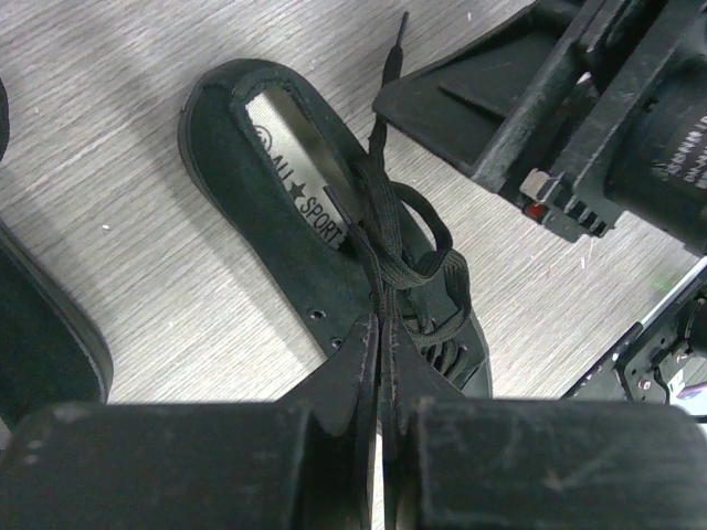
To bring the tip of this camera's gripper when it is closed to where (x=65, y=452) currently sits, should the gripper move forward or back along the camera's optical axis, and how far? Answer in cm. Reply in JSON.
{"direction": "back", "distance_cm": 11.6}

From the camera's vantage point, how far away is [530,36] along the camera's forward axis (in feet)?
0.547

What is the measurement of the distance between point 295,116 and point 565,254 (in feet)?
0.753

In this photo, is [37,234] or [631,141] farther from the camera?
[37,234]

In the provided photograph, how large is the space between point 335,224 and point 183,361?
4.07 inches

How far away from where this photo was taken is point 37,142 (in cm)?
19.2

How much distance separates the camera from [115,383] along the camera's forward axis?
0.230 metres

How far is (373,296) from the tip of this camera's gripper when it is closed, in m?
0.055

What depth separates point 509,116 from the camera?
15.4 centimetres

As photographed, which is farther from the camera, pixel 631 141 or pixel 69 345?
pixel 69 345

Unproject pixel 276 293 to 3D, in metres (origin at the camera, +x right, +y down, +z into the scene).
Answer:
(-0.039, 0.015, 0.250)

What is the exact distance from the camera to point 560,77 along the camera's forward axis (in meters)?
0.150

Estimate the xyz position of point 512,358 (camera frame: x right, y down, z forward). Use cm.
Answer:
(11.6, 6.8, 34.1)

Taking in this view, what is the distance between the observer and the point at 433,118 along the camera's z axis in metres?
0.189

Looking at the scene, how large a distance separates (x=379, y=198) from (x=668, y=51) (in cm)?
11.2

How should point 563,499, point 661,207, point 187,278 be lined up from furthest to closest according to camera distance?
1. point 187,278
2. point 661,207
3. point 563,499

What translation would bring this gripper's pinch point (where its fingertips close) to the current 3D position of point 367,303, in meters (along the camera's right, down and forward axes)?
(-0.001, -0.002, 0.065)

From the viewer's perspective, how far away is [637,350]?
1.299 feet

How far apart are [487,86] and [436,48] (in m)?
0.089

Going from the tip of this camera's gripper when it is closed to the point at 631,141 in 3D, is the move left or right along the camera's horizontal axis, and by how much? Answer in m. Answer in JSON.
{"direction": "right", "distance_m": 0.085}

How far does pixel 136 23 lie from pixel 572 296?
1.054 feet

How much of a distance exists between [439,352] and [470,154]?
4.36 inches

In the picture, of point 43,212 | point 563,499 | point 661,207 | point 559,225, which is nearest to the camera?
point 563,499

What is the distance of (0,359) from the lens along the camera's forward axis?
6.44 inches

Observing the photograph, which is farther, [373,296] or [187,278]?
[187,278]

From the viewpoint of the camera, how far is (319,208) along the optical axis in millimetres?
213

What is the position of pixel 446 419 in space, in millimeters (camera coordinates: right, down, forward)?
(7, 11, 33)
